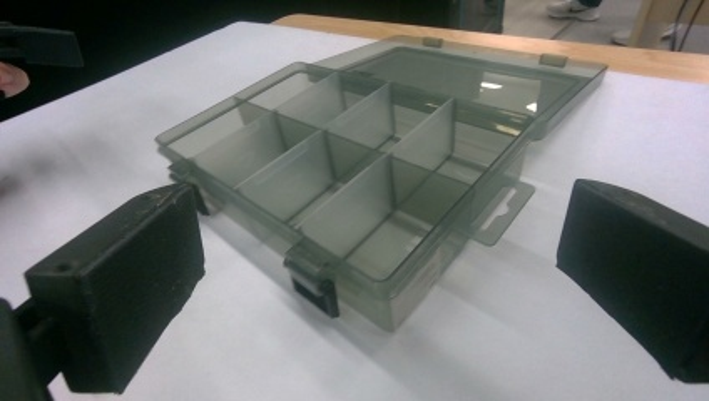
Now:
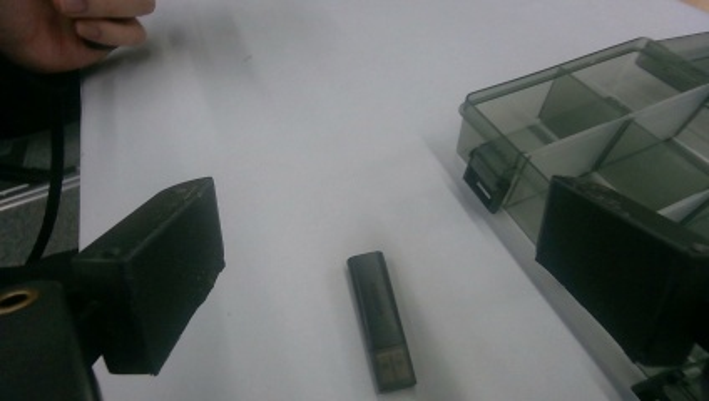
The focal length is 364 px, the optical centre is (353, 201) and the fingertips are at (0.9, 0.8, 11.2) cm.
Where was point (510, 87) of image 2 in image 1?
[197, 122]
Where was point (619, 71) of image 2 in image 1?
[294, 91]
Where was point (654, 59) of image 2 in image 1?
[320, 76]
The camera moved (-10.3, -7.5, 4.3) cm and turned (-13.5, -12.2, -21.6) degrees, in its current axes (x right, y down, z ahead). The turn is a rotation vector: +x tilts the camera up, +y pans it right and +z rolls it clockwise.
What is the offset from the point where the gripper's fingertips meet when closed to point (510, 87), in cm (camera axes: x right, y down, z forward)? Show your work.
In image 1: (197, 122)
Lens distortion: small
With the camera's turn undone = (197, 122) rotated by (13.5, 12.2, 21.6) degrees = (327, -7)
Parallax in x = 327 − 510 = -183 px
Pixels from centre = 327 − 353 = -26 px
Depth = (focal length × move right − pixels from centre × move ahead) ÷ parallax = (364 × (-10.3) − (-26) × 4.3) ÷ (-183) = (-3749.2 − (-111.8)) ÷ (-183) = -3637.4 ÷ (-183) = 19.9 cm
Right of the camera = (x − centre x) × depth ÷ focal length = (510 − 353) × 19.9 ÷ 364 = 8.6 cm
Down from the camera = (y − centre y) × depth ÷ focal length = (87 − 201) × 19.9 ÷ 364 = -6.2 cm
From the fingertips = (right, down, depth) − fingertips = (8.6, -6.2, 19.9) − (0.9, 0.8, 11.2) = (7.7, -7.0, 8.7) cm
Between the fingers? no
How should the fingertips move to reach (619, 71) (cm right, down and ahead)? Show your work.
In image 1: (294, 91)
Lens distortion: small
With the camera's turn undone = (294, 91) rotated by (13.5, 12.2, 21.6) degrees = (435, -11)
Parallax in x = 435 − 619 = -184 px
Pixels from centre = 435 − 353 = 82 px
Depth = (focal length × move right − pixels from centre × move ahead) ÷ parallax = (364 × (-10.3) − 82 × 4.3) ÷ (-184) = (-3749.2 − 352.6) ÷ (-184) = -4101.8 ÷ (-184) = 22.3 cm
Right of the camera ≈ 16.5 cm
Down from the camera ≈ -8.1 cm
From the fingertips = (right, down, depth) − fingertips = (16.5, -8.1, 22.3) − (0.9, 0.8, 11.2) = (15.6, -8.9, 11.1) cm
Between the fingers? no
